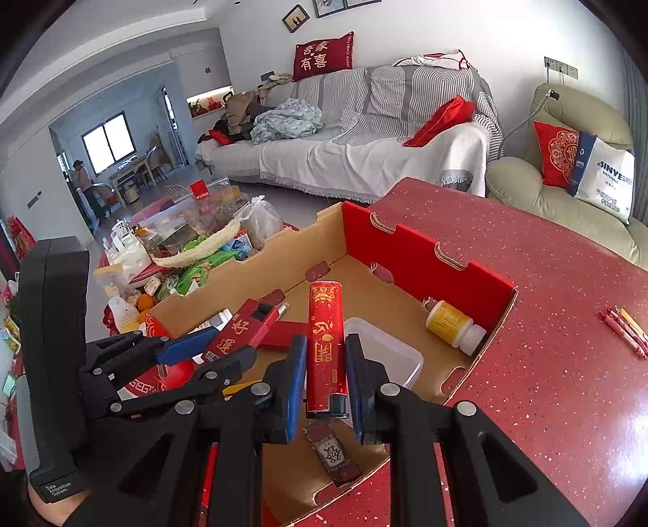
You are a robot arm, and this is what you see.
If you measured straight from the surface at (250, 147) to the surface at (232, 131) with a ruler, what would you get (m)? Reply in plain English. Straight-line distance, the surface at (250, 147) to the surface at (232, 131): 0.56 m.
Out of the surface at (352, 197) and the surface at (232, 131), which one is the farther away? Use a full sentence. Of the surface at (352, 197) and the surface at (232, 131), the one farther from the camera is the surface at (232, 131).
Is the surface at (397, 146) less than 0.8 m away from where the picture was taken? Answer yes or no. No
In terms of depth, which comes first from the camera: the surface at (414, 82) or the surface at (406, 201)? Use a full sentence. Measured from the camera, the closer of the surface at (414, 82) and the surface at (406, 201) is the surface at (406, 201).
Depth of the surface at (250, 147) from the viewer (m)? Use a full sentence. Seen from the camera, the surface at (250, 147) lies at a depth of 1.76 m.
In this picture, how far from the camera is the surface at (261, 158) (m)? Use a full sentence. In camera coordinates, the surface at (261, 158) has a depth of 1.65 m.
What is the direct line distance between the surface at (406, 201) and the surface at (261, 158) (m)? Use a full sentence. The straight-line distance between the surface at (406, 201) and the surface at (261, 158) is 1.51 m.
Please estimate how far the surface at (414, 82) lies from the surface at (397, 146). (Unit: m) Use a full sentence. distance from the surface at (414, 82) to the surface at (397, 146) is roughly 0.69 m
